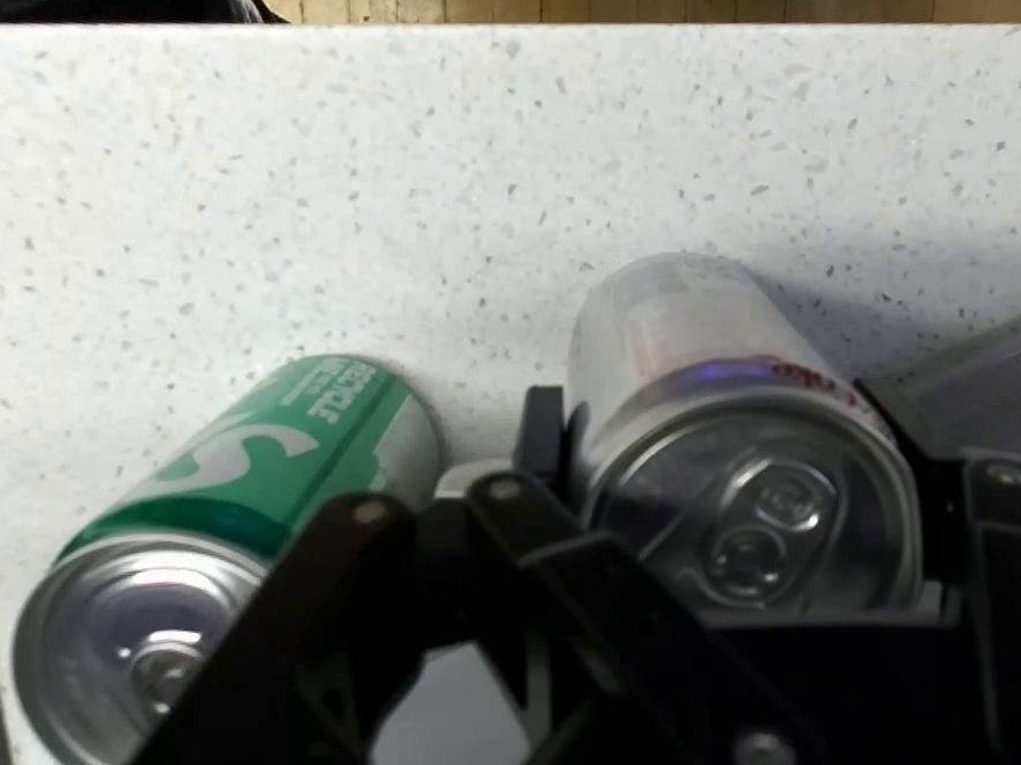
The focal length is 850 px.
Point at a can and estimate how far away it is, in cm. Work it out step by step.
Location: (327, 432)
Edge pixels: (25, 712), (405, 386)
Apparent size = sqrt((405 - 25)^2 + (712 - 386)^2) = 501 px
Actual size: about 10.4 cm
Distance from the camera = focal length * actual size / apparent size = 850 * 10.4 / 501 = 17.6 cm
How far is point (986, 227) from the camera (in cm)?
21.8
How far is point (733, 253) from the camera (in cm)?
22.2
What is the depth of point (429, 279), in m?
0.226
